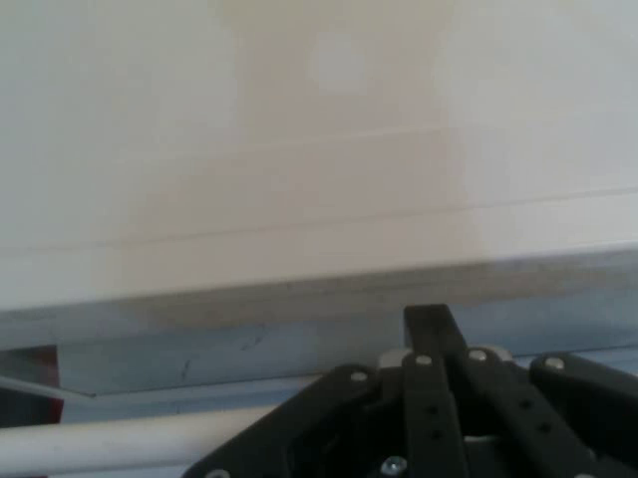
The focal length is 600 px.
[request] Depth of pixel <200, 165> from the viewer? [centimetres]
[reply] 22.4
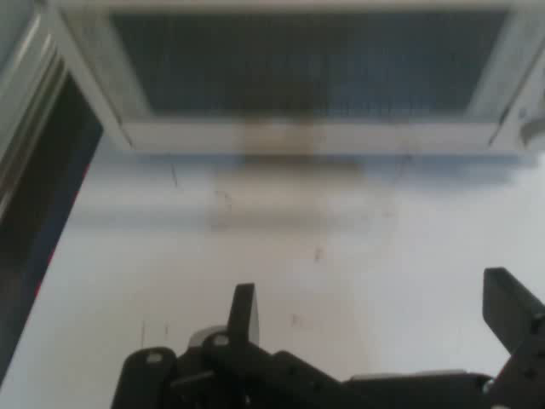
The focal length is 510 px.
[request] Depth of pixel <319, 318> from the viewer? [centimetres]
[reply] 51.8
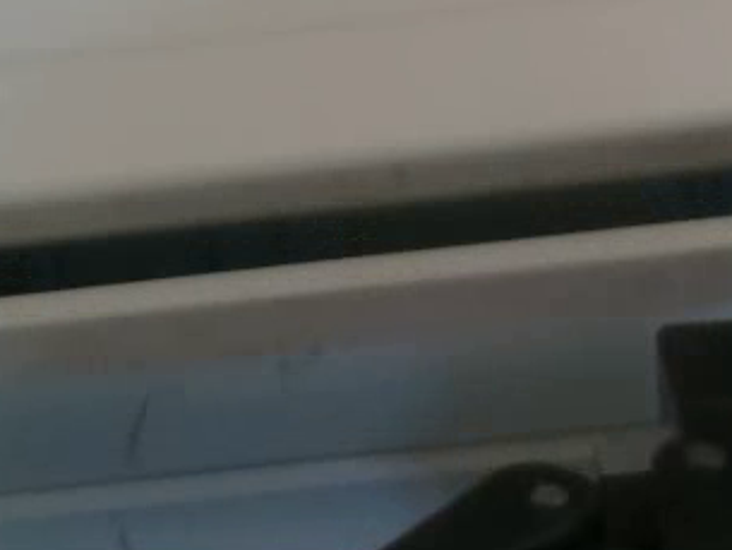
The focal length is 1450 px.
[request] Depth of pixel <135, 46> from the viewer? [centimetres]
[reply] 19.5
